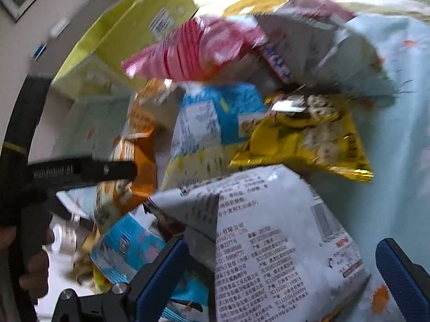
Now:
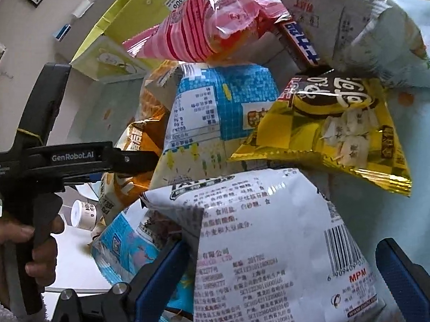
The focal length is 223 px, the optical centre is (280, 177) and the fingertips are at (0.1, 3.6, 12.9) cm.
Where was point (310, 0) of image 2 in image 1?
[285, 29]
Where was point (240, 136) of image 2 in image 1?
[237, 142]
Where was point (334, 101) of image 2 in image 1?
[309, 116]
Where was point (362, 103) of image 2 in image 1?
[331, 117]
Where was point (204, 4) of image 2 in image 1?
[199, 32]
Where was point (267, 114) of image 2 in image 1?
[258, 127]
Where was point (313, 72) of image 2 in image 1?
[288, 88]
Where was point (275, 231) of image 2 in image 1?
[275, 208]
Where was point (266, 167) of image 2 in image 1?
[259, 166]
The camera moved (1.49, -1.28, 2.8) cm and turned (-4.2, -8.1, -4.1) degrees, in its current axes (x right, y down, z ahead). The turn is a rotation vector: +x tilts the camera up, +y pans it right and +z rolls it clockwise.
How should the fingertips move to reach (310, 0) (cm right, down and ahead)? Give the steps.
In image 1: (285, 29)
Lens distortion: too large to triangulate
Depth ~ 10.9 cm
Right of the camera ~ 2.0 cm
Down from the camera ~ -11.5 cm
Offset = (right, down, depth) - fingertips = (2.0, -11.5, 10.9) - (0.1, 3.6, 12.9) = (1.9, -15.1, -2.0) cm
Would closing now pinch that exact spot? no
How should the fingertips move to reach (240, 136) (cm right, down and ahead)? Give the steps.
In image 1: (237, 142)
Lens distortion: small
With the camera's turn undone = (237, 142) rotated by (4.2, 8.1, 4.1) degrees = (272, 124)
Disparity in x = 272 - 240 = 32 px
Pixels from centre = 272 - 280 = -8 px
Depth = (focal length * move right - pixels from centre * move ahead) / disparity = (223 * 1.49 - (-8) * 2.8) / 32 = (332.27 - (-22.4)) / 32 = 354.67 / 32 = 11.1 cm
Right of the camera = (x - centre x) * depth / focal length = (240 - 280) * 11.1 / 223 = -2.0 cm
Down from the camera = (y - centre y) * depth / focal length = (136 - 177) * 11.1 / 223 = -2.0 cm
Offset = (right, down, depth) - fingertips = (-2.0, -2.0, 11.1) - (0.1, 3.6, 12.9) = (-2.1, -5.6, -1.8) cm
Would closing now pinch that exact spot? no
